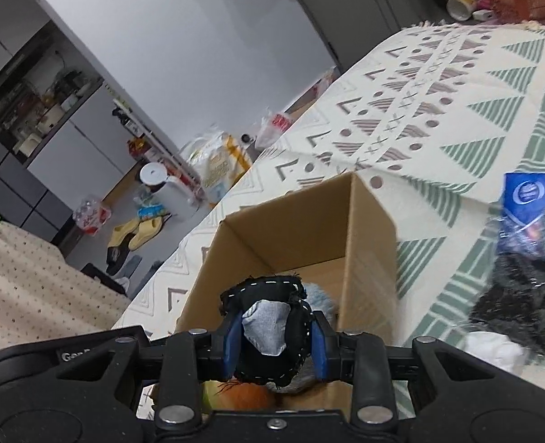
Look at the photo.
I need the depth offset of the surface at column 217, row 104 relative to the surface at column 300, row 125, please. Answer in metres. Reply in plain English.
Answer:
Estimated 0.817 m.
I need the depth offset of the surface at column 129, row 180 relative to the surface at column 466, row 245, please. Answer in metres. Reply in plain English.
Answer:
Estimated 2.163 m.
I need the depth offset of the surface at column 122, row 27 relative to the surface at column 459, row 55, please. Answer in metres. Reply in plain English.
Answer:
Estimated 0.645 m.
